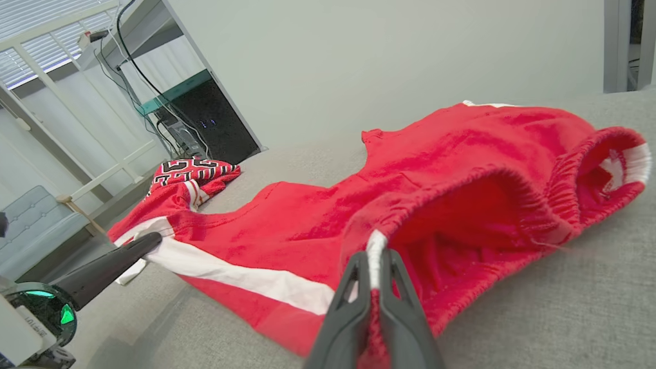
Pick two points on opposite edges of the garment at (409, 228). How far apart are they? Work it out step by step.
Actual size ≈ 30.5 cm
Endpoints: (194, 285), (650, 166)
Size in pixels = √((650 − 194)² + (285 − 166)²) = 471 px
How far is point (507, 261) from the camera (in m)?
0.15
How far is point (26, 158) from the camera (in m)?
1.80
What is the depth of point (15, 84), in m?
1.72
